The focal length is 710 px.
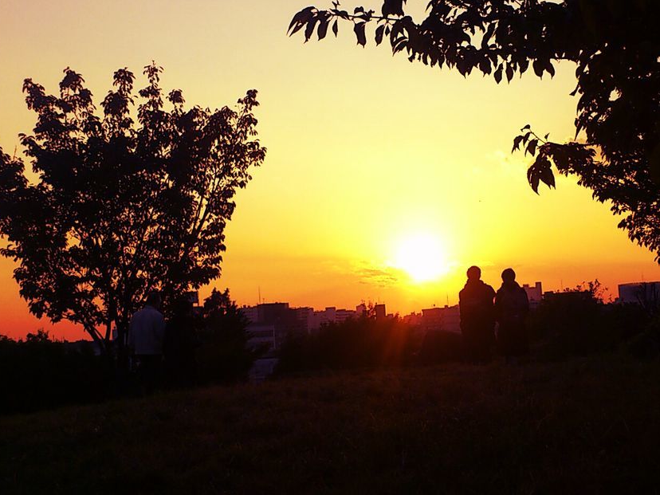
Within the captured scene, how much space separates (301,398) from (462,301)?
21.2ft

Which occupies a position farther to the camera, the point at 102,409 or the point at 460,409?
the point at 102,409

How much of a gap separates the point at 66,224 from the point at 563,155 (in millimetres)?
17917

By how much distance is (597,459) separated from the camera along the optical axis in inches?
228

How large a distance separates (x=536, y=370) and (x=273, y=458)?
609cm

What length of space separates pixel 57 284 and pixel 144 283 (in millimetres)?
2295

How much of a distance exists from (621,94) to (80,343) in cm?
1982

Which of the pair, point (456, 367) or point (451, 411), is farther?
point (456, 367)

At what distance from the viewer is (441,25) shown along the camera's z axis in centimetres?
586

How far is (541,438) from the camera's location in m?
6.54

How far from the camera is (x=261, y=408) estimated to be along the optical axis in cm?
978

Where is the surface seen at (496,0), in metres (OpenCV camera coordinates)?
(1.40, -2.07, 5.92)

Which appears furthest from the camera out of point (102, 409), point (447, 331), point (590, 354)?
point (447, 331)

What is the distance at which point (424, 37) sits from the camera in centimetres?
579

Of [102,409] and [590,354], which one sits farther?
[590,354]

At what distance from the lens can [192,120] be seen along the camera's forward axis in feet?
72.3

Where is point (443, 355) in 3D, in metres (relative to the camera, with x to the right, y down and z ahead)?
(3.60, 3.44, 22.38)

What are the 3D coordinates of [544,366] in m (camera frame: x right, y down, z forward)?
(3.91, 2.17, 12.79)

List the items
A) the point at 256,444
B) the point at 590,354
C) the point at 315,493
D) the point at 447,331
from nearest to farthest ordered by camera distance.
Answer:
the point at 315,493 < the point at 256,444 < the point at 590,354 < the point at 447,331

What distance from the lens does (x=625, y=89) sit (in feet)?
15.4

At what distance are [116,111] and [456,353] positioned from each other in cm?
1271

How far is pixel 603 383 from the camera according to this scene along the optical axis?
9285 mm

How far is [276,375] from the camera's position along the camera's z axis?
2328 cm
